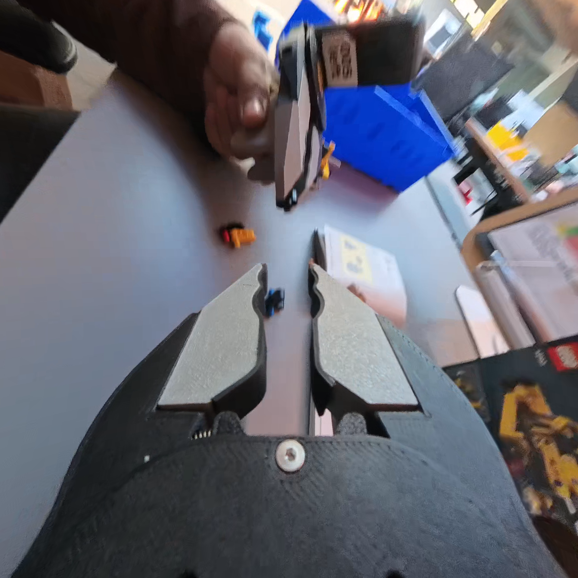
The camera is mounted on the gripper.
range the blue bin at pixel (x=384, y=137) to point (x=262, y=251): 12 inches
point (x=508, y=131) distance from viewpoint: 70 inches
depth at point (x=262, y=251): 9 inches
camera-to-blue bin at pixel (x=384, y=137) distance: 14 inches
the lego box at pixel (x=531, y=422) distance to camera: 8 inches
